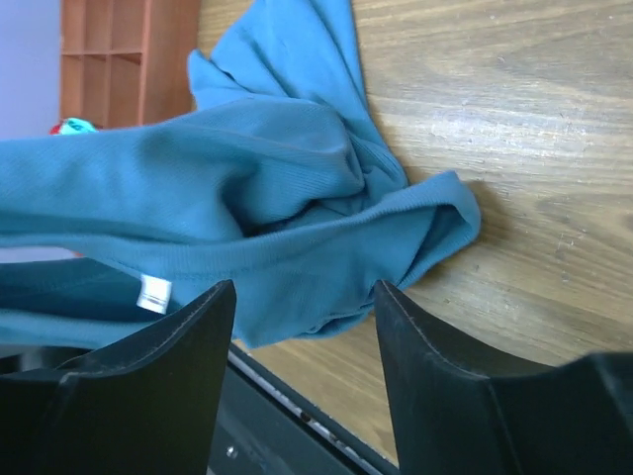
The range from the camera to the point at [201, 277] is 17.2 centimetres.
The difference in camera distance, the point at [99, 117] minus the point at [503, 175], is 25.3 centimetres.
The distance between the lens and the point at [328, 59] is 25.6 centimetres.
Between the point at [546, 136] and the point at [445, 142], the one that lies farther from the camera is the point at [445, 142].
